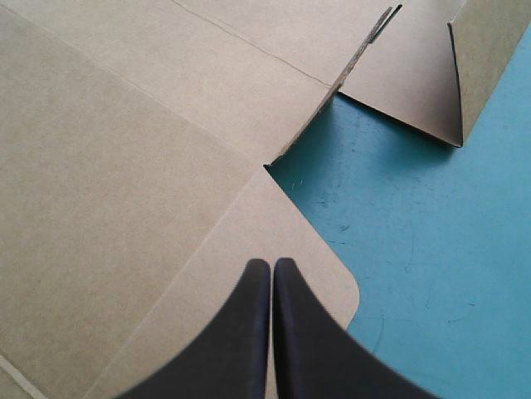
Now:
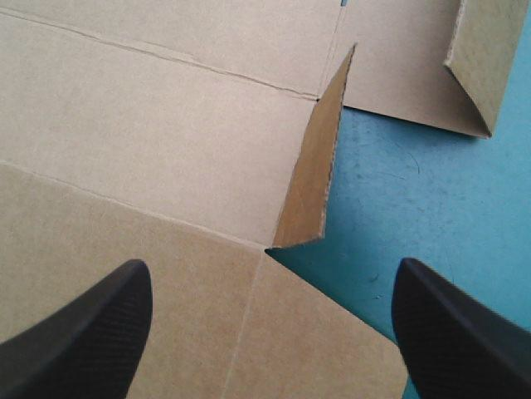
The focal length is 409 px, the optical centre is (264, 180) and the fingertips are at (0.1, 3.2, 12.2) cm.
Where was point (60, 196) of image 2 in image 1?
[105, 79]
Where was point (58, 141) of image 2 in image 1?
[123, 48]
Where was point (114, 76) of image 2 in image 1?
[186, 29]
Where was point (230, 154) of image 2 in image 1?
[257, 99]
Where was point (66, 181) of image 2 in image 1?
[117, 72]
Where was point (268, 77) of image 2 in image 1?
[302, 67]
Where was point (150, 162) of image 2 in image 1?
[191, 84]
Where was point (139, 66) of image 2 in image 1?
[208, 31]
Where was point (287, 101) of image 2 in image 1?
[312, 85]
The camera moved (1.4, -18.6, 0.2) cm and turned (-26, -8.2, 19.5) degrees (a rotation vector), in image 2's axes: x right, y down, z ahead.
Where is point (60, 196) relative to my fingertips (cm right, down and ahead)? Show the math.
In image 1: (105, 79)
Lens distortion: small
Without the rotation = (105, 79) rotated by (26, 8.2, -19.5) degrees = (81, -77)
Disparity in y = -77 - 196 = -273 px
Pixels from centre = -77 - 180 = -257 px
Depth = (focal length * move down - pixels from centre * move ahead) / disparity = (409 * (-18.6) - (-257) * 0.2) / (-273) = (-7607.4 - (-51.4)) / (-273) = -7556 / (-273) = 27.7 cm
Right of the camera = (x - centre x) * depth / focal length = (60 - 264) * 27.7 / 409 = -13.8 cm
Down from the camera = (y - centre y) * depth / focal length = (196 - 180) * 27.7 / 409 = 1.1 cm
From the fingertips = (right, down, depth) - fingertips = (-13.8, 1.1, 27.7) - (0.1, 3.2, 12.2) = (-13.9, -2.1, 15.5) cm
Would closing now pinch that exact spot? no
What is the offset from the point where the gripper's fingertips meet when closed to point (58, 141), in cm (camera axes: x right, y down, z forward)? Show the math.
In image 1: (123, 48)
Lens distortion: small
Without the rotation = (123, 48) rotated by (26, 8.2, -19.5) degrees = (79, -127)
Disparity in y = -127 - 141 = -268 px
Pixels from centre = -127 - 180 = -307 px
Depth = (focal length * move down - pixels from centre * move ahead) / disparity = (409 * (-18.6) - (-307) * 0.2) / (-268) = (-7607.4 - (-61.4)) / (-268) = -7546 / (-268) = 28.2 cm
Right of the camera = (x - centre x) * depth / focal length = (58 - 264) * 28.2 / 409 = -14.2 cm
Down from the camera = (y - centre y) * depth / focal length = (141 - 180) * 28.2 / 409 = -2.7 cm
From the fingertips = (right, down, depth) - fingertips = (-14.2, -2.7, 28.2) - (0.1, 3.2, 12.2) = (-14.3, -5.9, 16.0) cm
Would closing now pinch that exact spot? no
